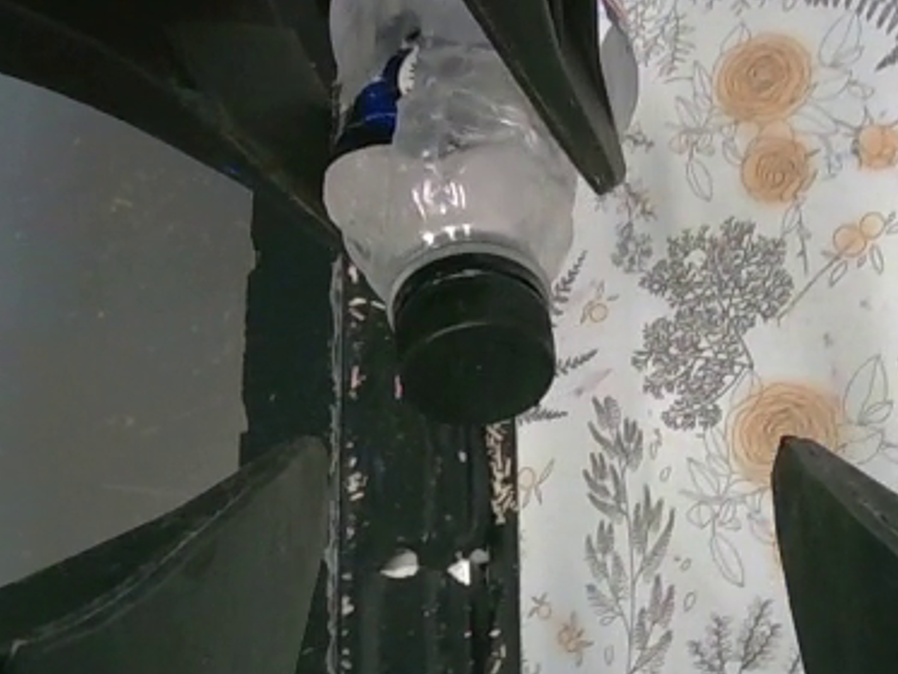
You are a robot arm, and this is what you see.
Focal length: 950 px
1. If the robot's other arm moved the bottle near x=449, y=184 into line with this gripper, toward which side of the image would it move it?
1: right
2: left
1
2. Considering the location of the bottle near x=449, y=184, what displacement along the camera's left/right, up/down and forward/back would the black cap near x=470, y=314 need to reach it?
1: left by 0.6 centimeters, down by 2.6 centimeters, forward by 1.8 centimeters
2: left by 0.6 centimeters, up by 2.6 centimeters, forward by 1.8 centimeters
2
